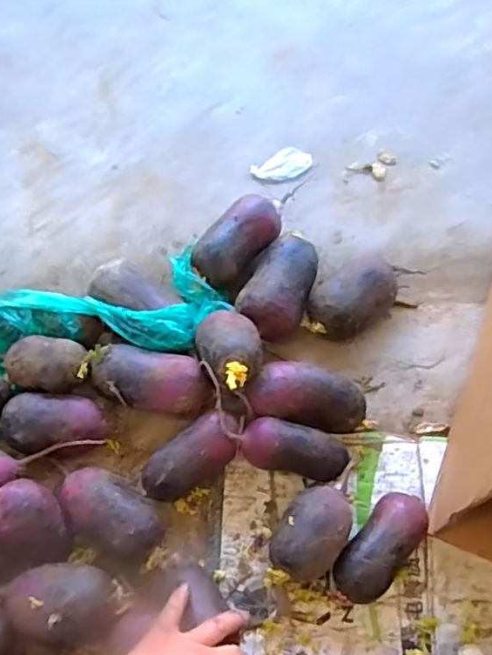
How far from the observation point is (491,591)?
1.876 feet

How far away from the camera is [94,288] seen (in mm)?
641

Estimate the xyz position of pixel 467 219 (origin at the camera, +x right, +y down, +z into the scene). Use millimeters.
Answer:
(277, -134, 770)

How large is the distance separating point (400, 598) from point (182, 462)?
9.83 inches

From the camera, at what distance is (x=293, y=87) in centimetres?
83.2

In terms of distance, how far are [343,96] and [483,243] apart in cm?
27.3

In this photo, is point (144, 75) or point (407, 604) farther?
point (144, 75)

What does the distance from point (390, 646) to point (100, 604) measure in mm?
274

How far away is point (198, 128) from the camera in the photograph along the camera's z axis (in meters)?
0.802

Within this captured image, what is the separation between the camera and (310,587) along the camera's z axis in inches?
22.11

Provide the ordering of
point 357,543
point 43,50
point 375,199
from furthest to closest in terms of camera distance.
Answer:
point 43,50 → point 375,199 → point 357,543

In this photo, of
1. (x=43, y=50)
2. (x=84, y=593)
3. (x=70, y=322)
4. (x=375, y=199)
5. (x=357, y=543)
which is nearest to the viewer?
(x=84, y=593)

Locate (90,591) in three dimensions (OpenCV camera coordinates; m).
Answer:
(-0.134, 0.227, 0.497)

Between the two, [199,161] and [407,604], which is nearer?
[407,604]

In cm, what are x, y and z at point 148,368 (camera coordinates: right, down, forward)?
(-9.8, 4.2, 59.6)

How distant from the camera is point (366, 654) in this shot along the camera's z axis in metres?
0.543

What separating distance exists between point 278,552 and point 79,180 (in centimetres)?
50.8

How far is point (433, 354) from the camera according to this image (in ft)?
2.239

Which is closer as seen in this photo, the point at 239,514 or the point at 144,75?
the point at 239,514

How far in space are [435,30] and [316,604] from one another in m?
0.795

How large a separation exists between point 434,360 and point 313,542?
265 mm

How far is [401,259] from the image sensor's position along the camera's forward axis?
0.749 metres

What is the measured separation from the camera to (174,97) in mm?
820
